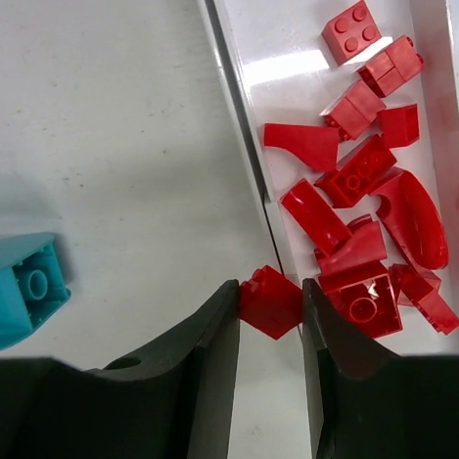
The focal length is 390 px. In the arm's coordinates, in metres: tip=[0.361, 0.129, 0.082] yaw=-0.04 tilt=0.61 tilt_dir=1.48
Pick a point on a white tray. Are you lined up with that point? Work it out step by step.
White tray: pixel (280, 73)
Going straight down, the gripper lands at: (272, 287)
Offset right in the picture ≈ 0.005 m
Offset up in the picture ≈ 0.082 m
Picture right, in the arm's axes = (cos(yaw), sin(yaw)) = (cos(-0.04), sin(-0.04)) = (0.999, -0.040)
Picture up, in the arm's axes = (-sin(yaw), cos(yaw)) = (0.040, 0.999)
Move = offset right × picture right + offset up × picture up = 0.005 × (0.999, -0.040) + 0.082 × (0.040, 0.999) = (0.008, 0.082) m
Target = tip + move = (0.361, 0.129) + (0.008, 0.082) = (0.369, 0.211) m
Length of the move = √(0.008² + 0.082²) = 0.082 m
Lined up (within 0.02 m)? 0.082 ≥ 0.02, so no
